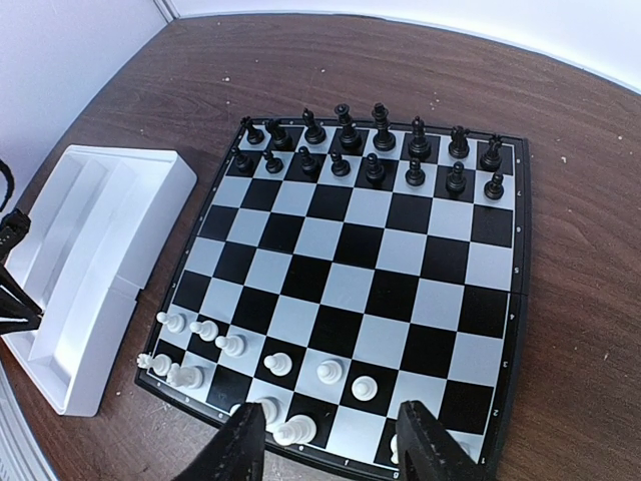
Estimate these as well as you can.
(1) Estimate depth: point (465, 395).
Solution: 18.4 centimeters
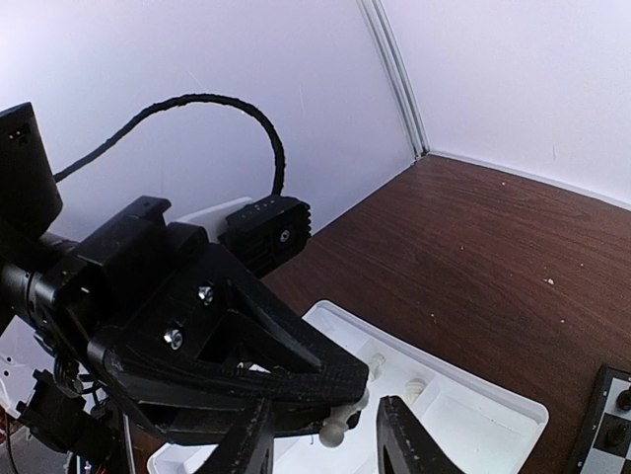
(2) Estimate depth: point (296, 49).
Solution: 51.2 centimeters
